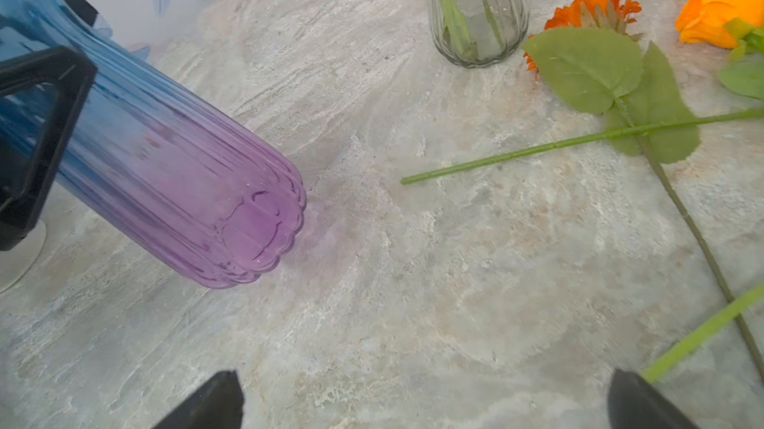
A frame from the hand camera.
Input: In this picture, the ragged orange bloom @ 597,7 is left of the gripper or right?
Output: right
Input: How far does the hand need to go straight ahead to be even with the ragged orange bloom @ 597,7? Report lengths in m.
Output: approximately 0.292m
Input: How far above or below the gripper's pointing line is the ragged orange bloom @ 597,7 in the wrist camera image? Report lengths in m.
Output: up 0.058m
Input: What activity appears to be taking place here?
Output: It looks like flowers are being arranged in vases.
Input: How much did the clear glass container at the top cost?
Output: The photo can't tell us that.
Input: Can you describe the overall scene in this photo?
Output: A mottled grey-beige surface holds several green stems, some leaves and orange flowers towards the right. A ribbed, see-through vessel that fades from blue to purple is tilted at the left, next to a black gripper-like part. The bottom of a clear glass container with stems in it shows at the top, and dark blurry tips poke in along the bottom edge.
